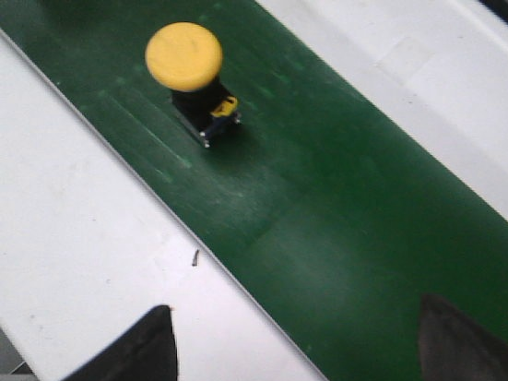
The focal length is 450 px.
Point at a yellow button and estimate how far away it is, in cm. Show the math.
Position in the image: (183, 53)
Edges: (145, 56), (221, 56)
Span in the image = 221 - 145 = 76 px
Physical span ≈ 3.8 cm
Distance from the camera = focal length · physical span / span in the image = 450 · 3.8 / 76 = 22.5 cm
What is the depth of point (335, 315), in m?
0.27
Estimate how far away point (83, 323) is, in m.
0.33
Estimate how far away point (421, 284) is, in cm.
27.1
